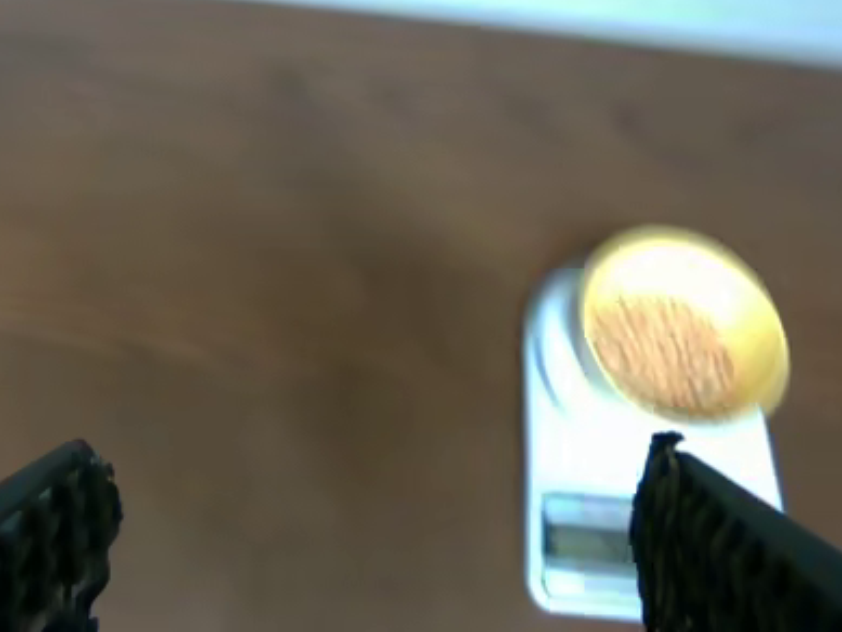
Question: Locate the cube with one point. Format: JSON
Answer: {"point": null}

